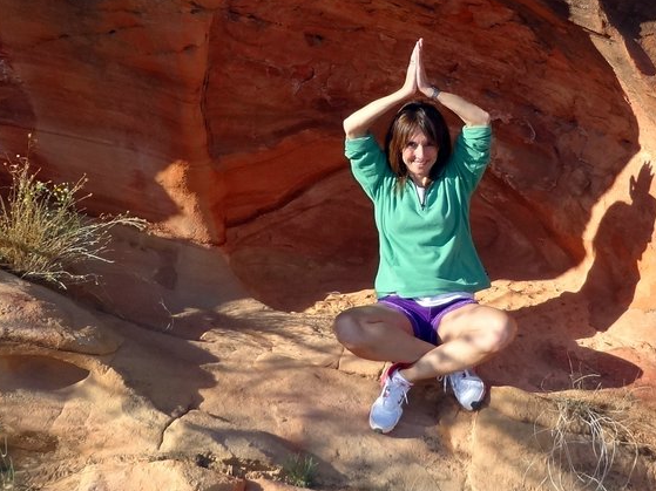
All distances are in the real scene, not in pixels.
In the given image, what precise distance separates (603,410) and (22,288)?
92.4 inches

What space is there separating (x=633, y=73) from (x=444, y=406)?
5.59ft

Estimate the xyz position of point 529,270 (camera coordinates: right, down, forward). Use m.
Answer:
(1.13, 0.14, 5.34)

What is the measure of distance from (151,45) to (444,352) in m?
2.02

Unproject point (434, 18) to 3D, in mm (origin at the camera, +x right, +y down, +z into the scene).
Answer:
(526, -1123, 4686)

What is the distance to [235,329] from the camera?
4380mm

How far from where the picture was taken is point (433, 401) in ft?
13.2

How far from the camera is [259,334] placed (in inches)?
172

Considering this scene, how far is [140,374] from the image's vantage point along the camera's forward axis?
3777 mm

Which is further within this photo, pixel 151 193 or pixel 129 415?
pixel 151 193

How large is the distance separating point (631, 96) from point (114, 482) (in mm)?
2808

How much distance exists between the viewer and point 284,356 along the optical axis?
163 inches

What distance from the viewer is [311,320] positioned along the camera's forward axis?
465cm

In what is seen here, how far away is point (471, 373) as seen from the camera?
3.95 metres

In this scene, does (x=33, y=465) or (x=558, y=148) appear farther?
(x=558, y=148)

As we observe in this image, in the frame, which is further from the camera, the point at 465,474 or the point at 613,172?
the point at 613,172

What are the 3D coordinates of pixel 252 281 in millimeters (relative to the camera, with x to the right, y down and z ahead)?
(-384, 187, 5179)

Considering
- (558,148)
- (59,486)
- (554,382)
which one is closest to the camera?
(59,486)

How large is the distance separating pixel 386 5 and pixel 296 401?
1.98 m

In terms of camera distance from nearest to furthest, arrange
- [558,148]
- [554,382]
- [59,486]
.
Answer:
[59,486]
[554,382]
[558,148]

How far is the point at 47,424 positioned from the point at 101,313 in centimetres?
62

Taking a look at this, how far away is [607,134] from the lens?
4789mm

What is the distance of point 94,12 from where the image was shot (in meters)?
4.55
